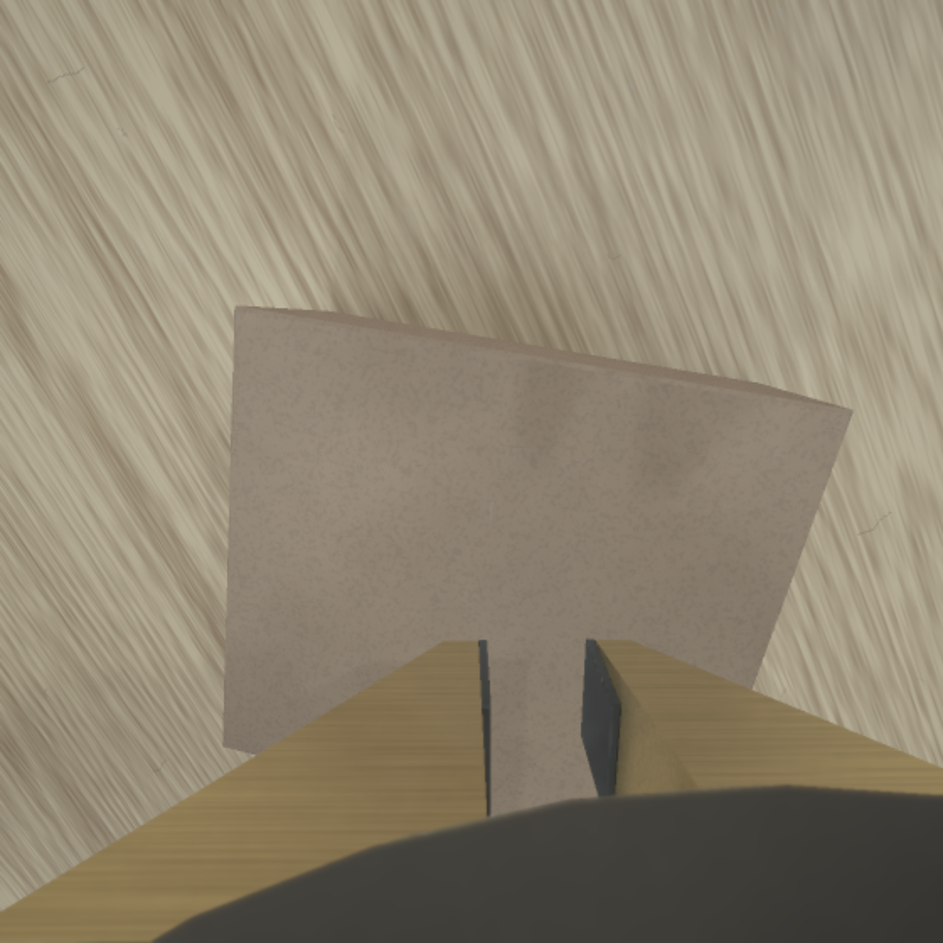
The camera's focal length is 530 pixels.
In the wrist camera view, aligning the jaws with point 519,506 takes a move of 0.00 meters to the left and 0.02 meters up.
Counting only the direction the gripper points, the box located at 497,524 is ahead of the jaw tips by 0.02 meters.
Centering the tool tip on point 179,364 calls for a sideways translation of 0.09 meters to the left.
